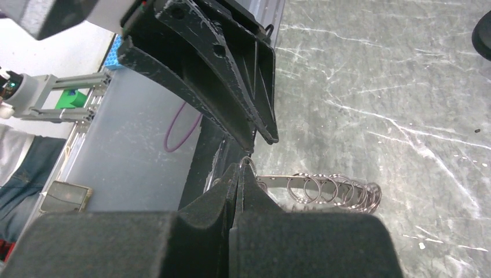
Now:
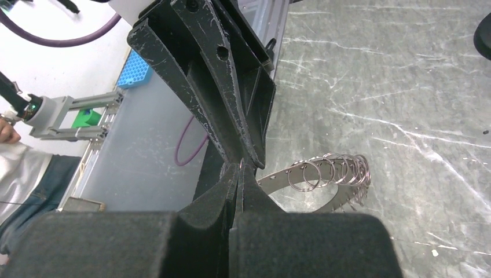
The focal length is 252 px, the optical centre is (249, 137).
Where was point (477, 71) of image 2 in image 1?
[473, 69]
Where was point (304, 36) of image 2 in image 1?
[303, 24]
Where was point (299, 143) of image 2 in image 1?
[294, 134]
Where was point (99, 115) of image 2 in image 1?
[85, 96]
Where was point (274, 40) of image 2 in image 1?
[271, 26]
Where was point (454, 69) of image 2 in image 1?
[451, 66]
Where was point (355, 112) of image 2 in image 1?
[351, 105]
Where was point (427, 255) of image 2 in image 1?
[414, 248]
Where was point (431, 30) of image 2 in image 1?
[430, 25]
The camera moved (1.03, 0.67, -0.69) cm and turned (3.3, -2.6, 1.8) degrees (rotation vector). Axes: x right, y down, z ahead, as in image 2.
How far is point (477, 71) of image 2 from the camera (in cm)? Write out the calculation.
Match in image 1: (473, 69)
Lens distortion: small
Corrected for the turn = (473, 69) rotated by (-3.3, 2.6, -1.8) degrees = (489, 74)
Parallax in x = 489 - 477 = 12 px
Pixels from centre = 489 - 249 = 240 px
Depth = (focal length · move right - pixels from centre · move ahead) / parallax = (252 · 1.03 - 240 · (-0.69)) / 12 = (259.56 - (-165.6)) / 12 = 425.16 / 12 = 35.4 cm
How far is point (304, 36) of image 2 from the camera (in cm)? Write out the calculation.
Match in image 1: (303, 24)
Lens distortion: small
Corrected for the turn = (303, 24) rotated by (-3.3, 2.6, -1.8) degrees = (310, 38)
Parallax in x = 310 - 304 = 6 px, too small to triangulate
Depth by eye ≈ 53.8 cm
